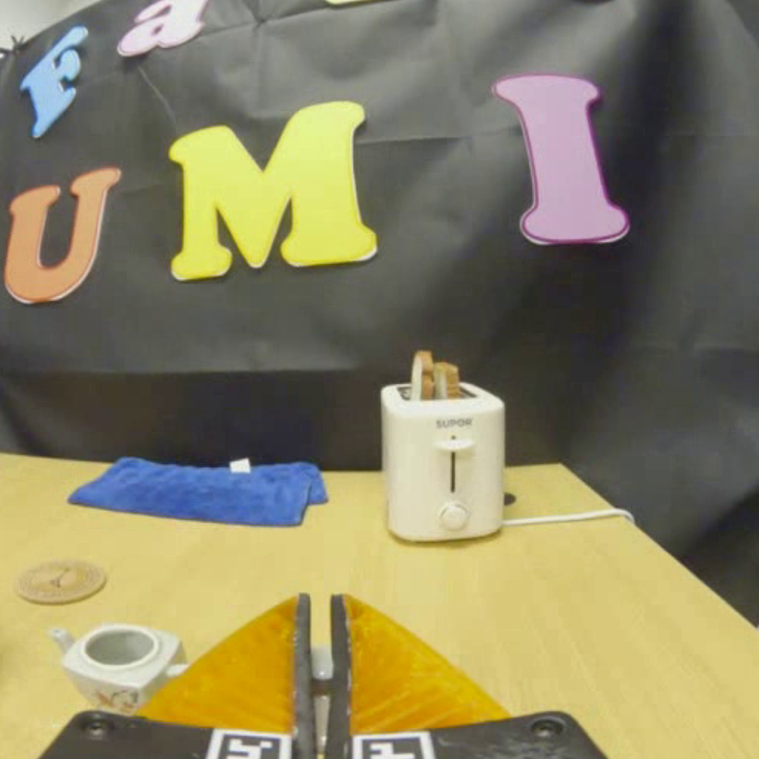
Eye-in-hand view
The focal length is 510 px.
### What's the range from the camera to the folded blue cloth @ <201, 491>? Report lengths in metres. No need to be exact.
0.69 metres.

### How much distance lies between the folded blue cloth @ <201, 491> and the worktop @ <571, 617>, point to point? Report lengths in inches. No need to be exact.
My estimate is 20 inches.

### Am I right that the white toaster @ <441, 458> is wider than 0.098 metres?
yes

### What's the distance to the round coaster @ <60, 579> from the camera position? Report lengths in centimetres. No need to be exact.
That's 42 centimetres.

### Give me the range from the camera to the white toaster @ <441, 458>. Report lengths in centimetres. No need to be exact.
Depth: 50 centimetres.

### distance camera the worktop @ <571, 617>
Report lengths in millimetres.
About 336 millimetres.

